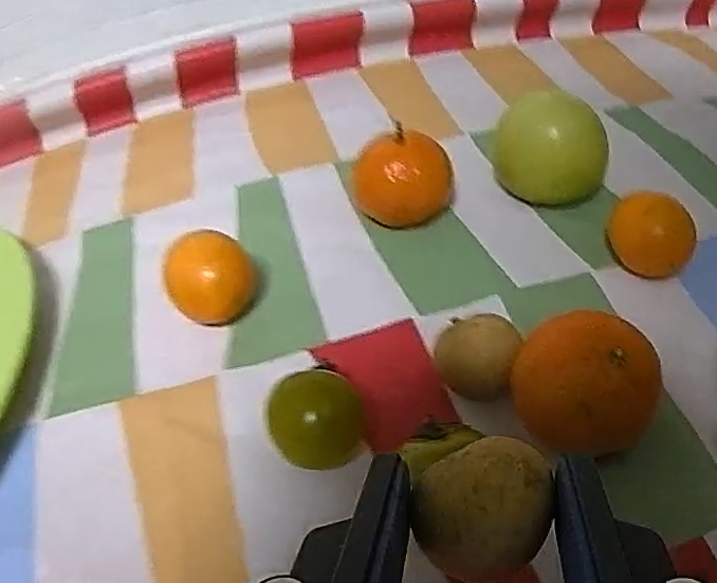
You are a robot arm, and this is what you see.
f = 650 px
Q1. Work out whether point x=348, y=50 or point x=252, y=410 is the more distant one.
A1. point x=348, y=50

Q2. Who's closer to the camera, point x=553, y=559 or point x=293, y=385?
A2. point x=553, y=559

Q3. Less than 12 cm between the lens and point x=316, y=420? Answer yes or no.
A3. no

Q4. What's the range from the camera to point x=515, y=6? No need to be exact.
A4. 39 cm

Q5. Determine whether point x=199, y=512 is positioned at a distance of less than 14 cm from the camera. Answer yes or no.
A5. no

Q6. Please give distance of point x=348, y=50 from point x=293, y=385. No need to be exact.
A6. 27 cm

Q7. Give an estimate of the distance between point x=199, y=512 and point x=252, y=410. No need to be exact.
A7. 4 cm

